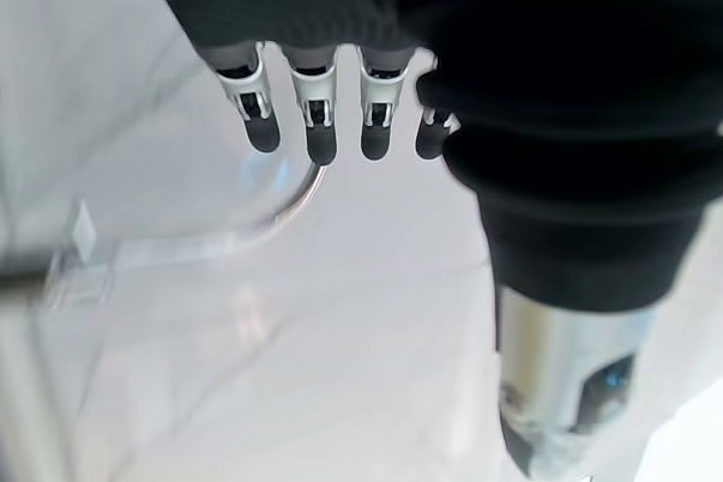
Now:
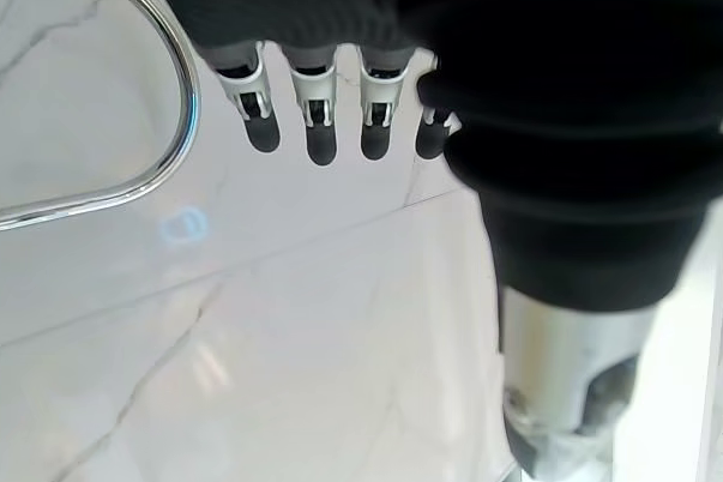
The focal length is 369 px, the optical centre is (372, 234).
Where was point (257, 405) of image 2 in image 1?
[300, 423]
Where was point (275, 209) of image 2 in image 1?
[352, 248]
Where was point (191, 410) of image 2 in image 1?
[244, 419]
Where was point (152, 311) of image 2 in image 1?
[229, 329]
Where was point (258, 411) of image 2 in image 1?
[300, 428]
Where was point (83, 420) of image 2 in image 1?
[156, 415]
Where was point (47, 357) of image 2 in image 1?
[137, 360]
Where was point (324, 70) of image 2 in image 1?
on the gripper
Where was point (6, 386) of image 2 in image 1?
[99, 380]
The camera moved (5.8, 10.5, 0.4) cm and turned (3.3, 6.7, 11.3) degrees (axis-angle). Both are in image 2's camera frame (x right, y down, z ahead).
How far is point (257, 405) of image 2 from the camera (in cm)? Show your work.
Same point in image 1: (300, 423)
Lens distortion: small
With the camera's turn undone = (300, 423) rotated by (-3.3, -6.7, -11.3) degrees = (294, 471)
Parallax in y = 471 - 405 = 66 px
Pixels from centre = 471 - 234 = 237 px
Depth = (focal length · move down - pixels from centre · move ahead) / parallax = (369 · 10.5 - 237 · 0.4) / 66 = (3874.5 - 94.8) / 66 = 3779.7 / 66 = 57.3 cm
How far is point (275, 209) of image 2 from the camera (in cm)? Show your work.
Same point in image 1: (352, 248)
Lens distortion: small
With the camera's turn undone = (352, 248) rotated by (-3.3, -6.7, -11.3) degrees = (314, 278)
Parallax in y = 278 - 209 = 69 px
Pixels from centre = 278 - 234 = 44 px
Depth = (focal length · move down - pixels from centre · move ahead) / parallax = (369 · 10.5 - 44 · 0.4) / 69 = (3874.5 - 17.6) / 69 = 3856.9 / 69 = 55.9 cm
